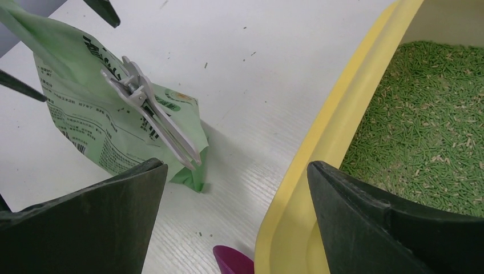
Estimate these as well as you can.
Measure the gap from the fingertips to the litter box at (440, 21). Tell me briefly.
Answer: Approximately 0.297 m.
How far must you still advance to be level with the long white clip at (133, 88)? Tell me briefly.
Answer: Around 0.066 m to go.
What lateral correction lines the TCP up with the long white clip? Tell me briefly.
Answer: For the long white clip: 0.079 m left.
